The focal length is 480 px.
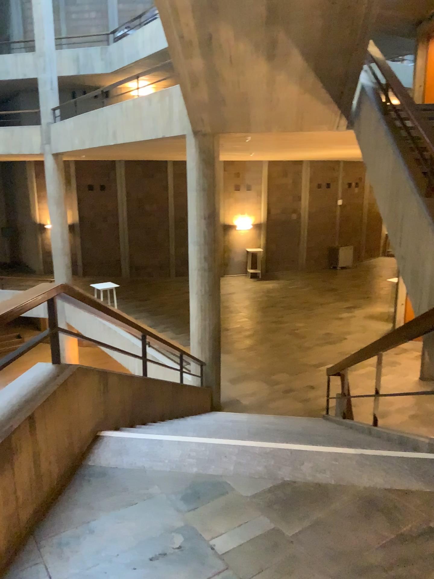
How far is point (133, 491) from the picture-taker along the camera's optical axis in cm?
233

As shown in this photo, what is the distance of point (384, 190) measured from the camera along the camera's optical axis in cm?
431

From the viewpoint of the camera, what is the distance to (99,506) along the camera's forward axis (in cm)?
221

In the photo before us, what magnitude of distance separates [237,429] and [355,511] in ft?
5.18

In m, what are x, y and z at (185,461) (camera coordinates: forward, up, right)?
(2.57, -0.95, -0.16)

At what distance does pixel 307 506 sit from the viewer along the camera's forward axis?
222 centimetres

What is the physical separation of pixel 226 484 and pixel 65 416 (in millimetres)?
874

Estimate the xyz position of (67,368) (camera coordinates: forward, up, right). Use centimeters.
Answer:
(255, -45, -79)

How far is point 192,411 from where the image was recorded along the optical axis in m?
4.75

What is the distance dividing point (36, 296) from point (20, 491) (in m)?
0.89

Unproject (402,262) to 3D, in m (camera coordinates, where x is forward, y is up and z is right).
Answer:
(4.37, 0.19, 1.70)

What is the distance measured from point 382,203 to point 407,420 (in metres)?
1.96

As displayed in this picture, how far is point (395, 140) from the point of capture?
4441 millimetres

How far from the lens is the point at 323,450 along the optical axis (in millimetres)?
2691

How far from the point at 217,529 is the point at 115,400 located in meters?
1.32

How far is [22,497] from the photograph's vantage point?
1987mm

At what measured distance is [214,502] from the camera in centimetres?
225

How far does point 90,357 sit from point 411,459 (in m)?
2.04
